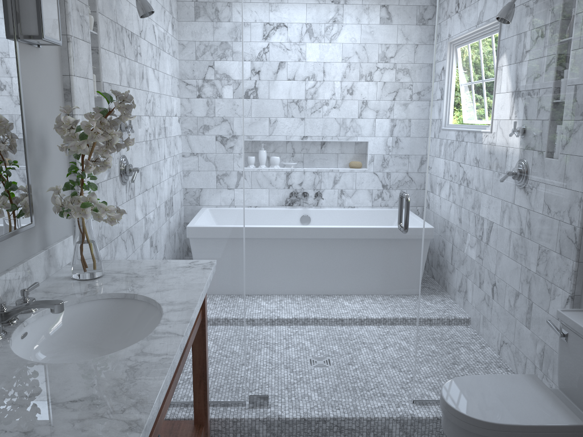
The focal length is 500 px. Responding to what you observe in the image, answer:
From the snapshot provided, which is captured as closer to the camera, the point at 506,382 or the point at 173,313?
the point at 173,313

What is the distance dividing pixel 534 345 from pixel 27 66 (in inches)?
181

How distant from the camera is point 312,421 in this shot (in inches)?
93.8

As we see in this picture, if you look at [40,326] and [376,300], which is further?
[376,300]

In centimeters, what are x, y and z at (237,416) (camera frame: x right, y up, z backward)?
(-25, -94, -238)

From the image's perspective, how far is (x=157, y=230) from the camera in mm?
5512

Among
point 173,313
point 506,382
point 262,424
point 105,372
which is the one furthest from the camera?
point 262,424

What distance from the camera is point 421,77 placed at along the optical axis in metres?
6.70

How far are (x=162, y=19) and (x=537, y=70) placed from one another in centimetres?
452

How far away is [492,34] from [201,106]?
3.69 m

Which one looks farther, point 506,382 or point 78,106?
point 78,106

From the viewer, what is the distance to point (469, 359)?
15.5 ft

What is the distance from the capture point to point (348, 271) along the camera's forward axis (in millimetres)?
5343

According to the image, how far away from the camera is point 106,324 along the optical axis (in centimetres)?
175

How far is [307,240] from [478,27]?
336 centimetres

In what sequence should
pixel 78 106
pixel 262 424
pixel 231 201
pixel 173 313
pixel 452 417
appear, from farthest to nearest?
pixel 231 201, pixel 78 106, pixel 262 424, pixel 452 417, pixel 173 313

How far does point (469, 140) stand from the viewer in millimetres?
5739

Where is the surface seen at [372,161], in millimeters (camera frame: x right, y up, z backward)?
(1014, 720, -6356)

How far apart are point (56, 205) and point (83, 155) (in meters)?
0.23

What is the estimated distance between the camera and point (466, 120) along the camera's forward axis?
6.24 metres

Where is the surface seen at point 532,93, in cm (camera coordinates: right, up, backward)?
(253, 131, -531)

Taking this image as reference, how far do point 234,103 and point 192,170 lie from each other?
1.04 metres

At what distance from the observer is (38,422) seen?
103cm
